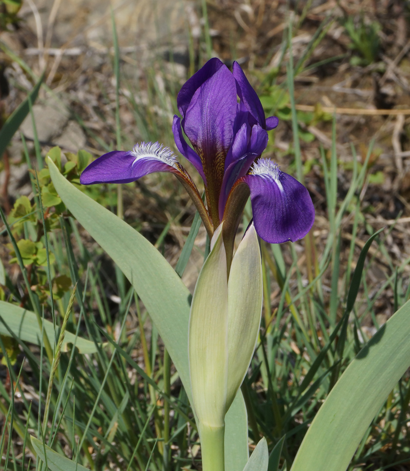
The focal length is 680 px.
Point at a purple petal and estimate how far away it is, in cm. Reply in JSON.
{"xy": [130, 165], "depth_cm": 21.6}
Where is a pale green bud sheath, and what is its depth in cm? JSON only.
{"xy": [243, 309], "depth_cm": 20.1}
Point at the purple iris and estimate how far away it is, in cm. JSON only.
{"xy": [219, 157], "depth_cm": 21.0}
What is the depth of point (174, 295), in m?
0.219
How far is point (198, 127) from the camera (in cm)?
20.9
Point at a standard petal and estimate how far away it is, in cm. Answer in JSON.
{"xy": [212, 116], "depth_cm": 20.7}
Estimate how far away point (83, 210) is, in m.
0.223
